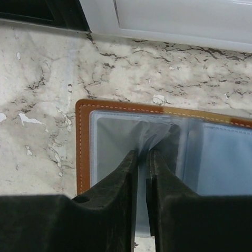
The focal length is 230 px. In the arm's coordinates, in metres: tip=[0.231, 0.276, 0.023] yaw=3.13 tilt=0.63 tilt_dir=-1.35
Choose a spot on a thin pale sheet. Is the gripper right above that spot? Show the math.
Thin pale sheet: at (153, 137)
Spot straight below the gripper: (147, 149)
Error right in the picture ≈ 0.006 m
Error up in the picture ≈ 0.011 m
Picture right, in the arm's axes = (cos(yaw), sin(yaw)) = (cos(3.13), sin(3.13)) = (-1.000, 0.012)
Picture up, in the arm's axes = (-sin(yaw), cos(yaw)) = (-0.012, -1.000)
Move = error right × picture right + error up × picture up = 0.006 × (-1.000, 0.012) + 0.011 × (-0.012, -1.000) = (-0.006, -0.011) m
New position = tip + move = (0.231, 0.276) + (-0.006, -0.011) = (0.225, 0.265) m
Distance to move = √((-0.006)² + (-0.011)²) = 0.013 m
Lined up (within 0.02 m)? 0.013 < 0.02, so yes
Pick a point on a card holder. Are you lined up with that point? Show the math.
Card holder: at (245, 157)
Spot straight below the gripper: (147, 149)
Error right in the picture ≈ 0.065 m
Error up in the picture ≈ 0.001 m
Picture right, in the arm's axes = (cos(yaw), sin(yaw)) = (cos(3.13), sin(3.13)) = (-1.000, 0.012)
Picture up, in the arm's axes = (-sin(yaw), cos(yaw)) = (-0.012, -1.000)
Move = error right × picture right + error up × picture up = 0.065 × (-1.000, 0.012) + 0.001 × (-0.012, -1.000) = (-0.065, 0.000) m
New position = tip + move = (0.231, 0.276) + (-0.065, 0.000) = (0.166, 0.276) m
Distance to move = √((-0.065)² + 0.000²) = 0.065 m
Lined up (within 0.02 m)? 0.065 ≥ 0.02, so no
